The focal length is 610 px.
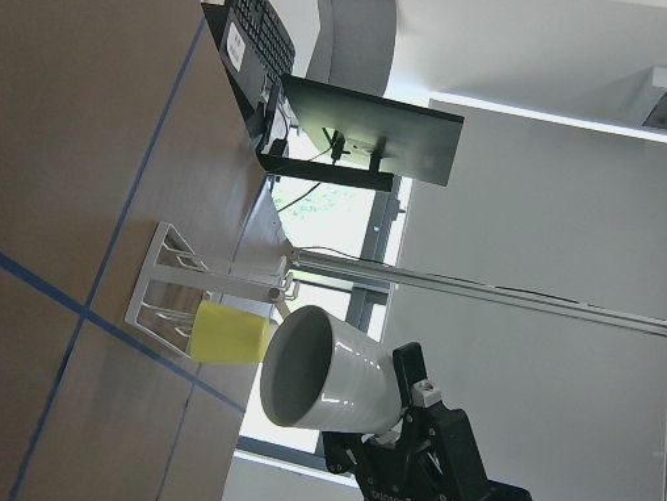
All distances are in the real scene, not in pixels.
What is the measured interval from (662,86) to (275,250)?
6.058 feet

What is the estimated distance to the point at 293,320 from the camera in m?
0.465

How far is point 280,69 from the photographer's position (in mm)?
1395

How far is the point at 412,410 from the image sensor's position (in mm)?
450

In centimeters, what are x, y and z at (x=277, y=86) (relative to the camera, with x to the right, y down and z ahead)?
(-11.7, -34.6, 129.0)

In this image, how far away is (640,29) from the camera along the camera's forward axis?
88.13 inches

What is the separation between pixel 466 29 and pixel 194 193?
1915 mm

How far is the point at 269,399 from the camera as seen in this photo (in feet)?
1.491

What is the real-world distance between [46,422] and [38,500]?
0.085 meters

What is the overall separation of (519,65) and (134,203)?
7.379 feet

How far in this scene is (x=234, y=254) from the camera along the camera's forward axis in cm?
107.4

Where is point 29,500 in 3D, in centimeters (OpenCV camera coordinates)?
(-29.9, 24.5, 59.5)

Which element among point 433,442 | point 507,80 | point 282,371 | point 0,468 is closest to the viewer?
point 433,442

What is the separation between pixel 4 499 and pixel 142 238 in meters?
0.305

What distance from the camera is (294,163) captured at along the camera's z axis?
128.1 centimetres

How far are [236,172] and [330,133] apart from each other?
11.41 inches

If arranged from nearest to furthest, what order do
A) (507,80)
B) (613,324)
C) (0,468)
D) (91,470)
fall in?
(0,468)
(91,470)
(613,324)
(507,80)

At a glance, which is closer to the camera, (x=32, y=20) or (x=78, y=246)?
(x=32, y=20)

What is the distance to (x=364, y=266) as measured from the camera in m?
1.438

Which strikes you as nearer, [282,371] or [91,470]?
[282,371]

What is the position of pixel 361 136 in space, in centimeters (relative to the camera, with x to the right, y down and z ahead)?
(5.5, -22.3, 119.3)

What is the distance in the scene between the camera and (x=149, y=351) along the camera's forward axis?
0.803 metres

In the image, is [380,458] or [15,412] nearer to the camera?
[380,458]
